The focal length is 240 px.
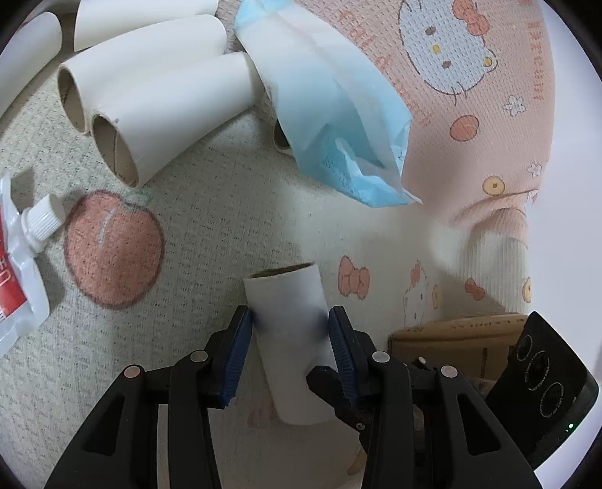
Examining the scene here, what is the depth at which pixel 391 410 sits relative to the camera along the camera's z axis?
5.0cm

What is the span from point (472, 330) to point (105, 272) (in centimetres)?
30.1

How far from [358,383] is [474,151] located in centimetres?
46.3

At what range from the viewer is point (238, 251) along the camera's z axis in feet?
0.452

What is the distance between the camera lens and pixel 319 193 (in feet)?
0.663

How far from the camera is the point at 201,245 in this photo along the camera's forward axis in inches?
4.78

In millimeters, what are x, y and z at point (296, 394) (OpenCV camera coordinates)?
(-2, 81, 109)

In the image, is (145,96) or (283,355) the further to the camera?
(283,355)

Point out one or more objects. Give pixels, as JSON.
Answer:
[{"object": "crumpled blue face mask", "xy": [337, 124]}]

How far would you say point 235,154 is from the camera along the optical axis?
0.475ft

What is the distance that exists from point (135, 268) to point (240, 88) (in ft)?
0.364

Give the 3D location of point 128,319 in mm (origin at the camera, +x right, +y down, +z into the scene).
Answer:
(-82, 35, 86)

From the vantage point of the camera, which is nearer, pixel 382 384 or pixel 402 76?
pixel 382 384

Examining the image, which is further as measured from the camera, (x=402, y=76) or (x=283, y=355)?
(x=402, y=76)

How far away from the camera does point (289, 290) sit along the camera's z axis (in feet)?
0.362

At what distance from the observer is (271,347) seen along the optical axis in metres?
0.114

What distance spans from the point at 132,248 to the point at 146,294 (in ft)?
0.077

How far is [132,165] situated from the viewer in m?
0.094
